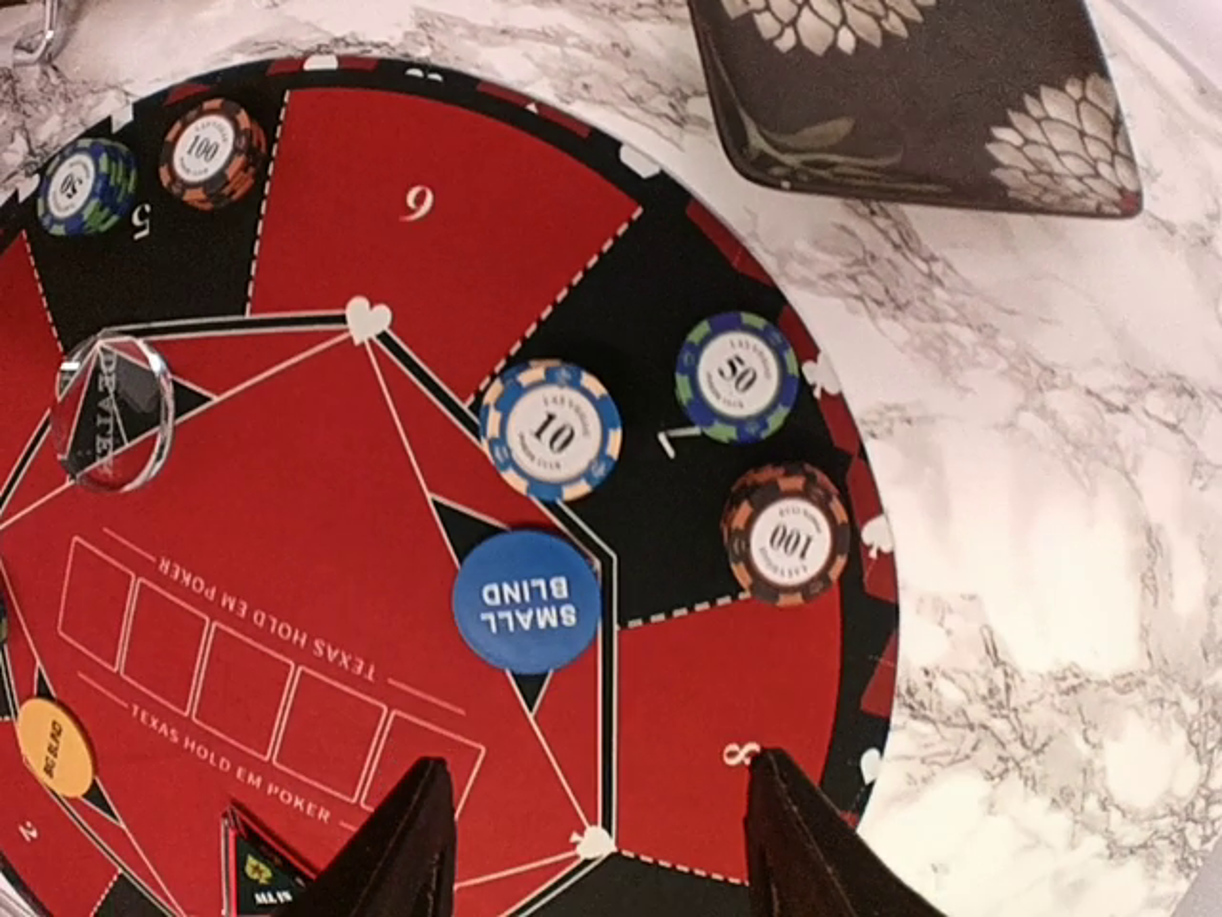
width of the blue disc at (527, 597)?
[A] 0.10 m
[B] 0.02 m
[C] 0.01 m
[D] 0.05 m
D
